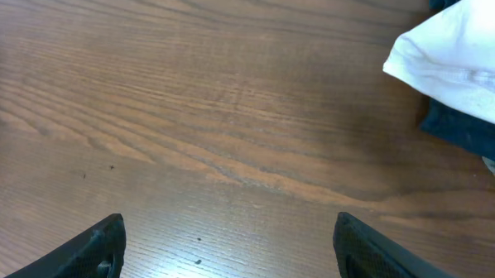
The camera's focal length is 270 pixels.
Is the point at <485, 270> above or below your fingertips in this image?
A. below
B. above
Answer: A. below
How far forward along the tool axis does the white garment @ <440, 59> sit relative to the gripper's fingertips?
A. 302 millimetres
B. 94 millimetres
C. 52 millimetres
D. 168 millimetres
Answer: D. 168 millimetres
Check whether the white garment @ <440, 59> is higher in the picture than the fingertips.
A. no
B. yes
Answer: B. yes
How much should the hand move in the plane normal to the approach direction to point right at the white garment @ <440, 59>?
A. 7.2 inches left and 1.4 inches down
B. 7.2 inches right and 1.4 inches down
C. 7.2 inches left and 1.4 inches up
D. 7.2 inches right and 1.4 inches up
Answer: D. 7.2 inches right and 1.4 inches up
